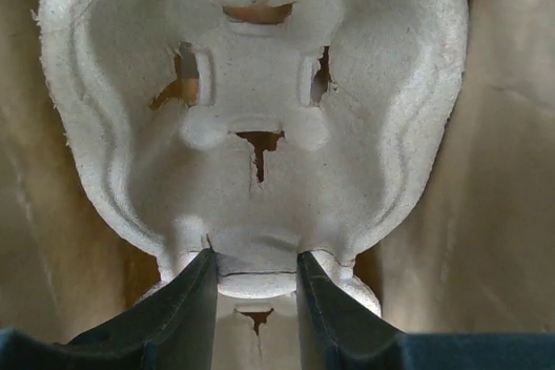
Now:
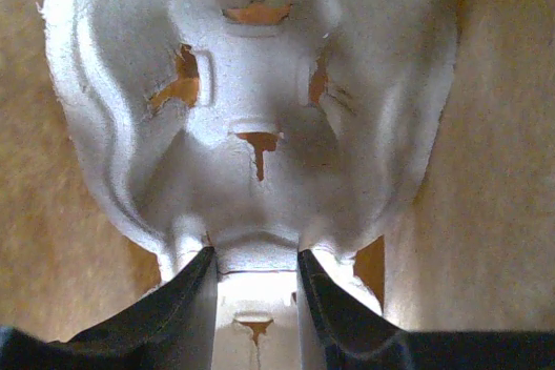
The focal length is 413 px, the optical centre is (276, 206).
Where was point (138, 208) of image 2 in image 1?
moved
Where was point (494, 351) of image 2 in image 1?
on the gripper
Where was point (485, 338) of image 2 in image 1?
on the gripper
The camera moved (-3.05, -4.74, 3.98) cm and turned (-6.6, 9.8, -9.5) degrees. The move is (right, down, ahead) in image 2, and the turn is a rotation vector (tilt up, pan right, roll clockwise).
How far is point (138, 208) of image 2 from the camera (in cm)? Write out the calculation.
Same point in image 1: it moved, so can't triangulate
Estimated depth: about 13.1 cm
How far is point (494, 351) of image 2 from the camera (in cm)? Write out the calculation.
Same point in image 1: it moves with the camera, so can't triangulate
Estimated depth: about 3.3 cm
